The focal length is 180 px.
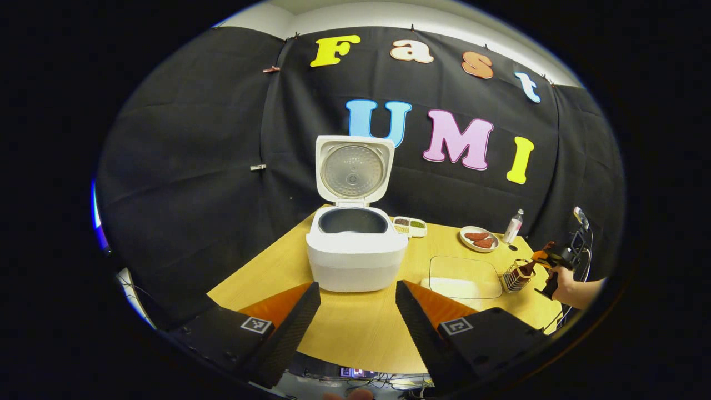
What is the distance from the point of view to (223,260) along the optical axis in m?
0.731

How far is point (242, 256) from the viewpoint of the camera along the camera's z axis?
87.2 centimetres

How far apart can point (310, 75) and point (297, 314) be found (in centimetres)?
111.3

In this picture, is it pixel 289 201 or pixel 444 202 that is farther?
pixel 289 201

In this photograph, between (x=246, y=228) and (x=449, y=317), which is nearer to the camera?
(x=449, y=317)

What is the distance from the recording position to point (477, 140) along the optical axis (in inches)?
26.20

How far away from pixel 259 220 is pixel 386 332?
39.20 inches

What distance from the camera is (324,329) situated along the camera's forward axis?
28.6 cm

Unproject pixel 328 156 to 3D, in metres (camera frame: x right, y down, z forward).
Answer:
(-0.084, -0.161, 0.510)

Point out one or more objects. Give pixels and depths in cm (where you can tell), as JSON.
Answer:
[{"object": "rice container", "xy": [466, 276], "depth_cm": 45.7}, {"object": "chopstick holder", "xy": [517, 276]}, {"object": "open rice cooker", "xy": [355, 250], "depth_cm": 33.6}]

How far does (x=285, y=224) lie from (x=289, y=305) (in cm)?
107.7

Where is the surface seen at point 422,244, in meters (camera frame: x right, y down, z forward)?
(0.265, 0.181, 0.660)

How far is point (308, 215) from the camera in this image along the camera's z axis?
109.8 cm

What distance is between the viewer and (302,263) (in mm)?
505

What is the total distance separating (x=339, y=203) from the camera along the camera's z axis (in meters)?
0.599

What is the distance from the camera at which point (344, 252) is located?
0.332 meters

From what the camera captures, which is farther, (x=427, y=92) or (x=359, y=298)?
(x=427, y=92)

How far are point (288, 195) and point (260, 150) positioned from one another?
36.3cm
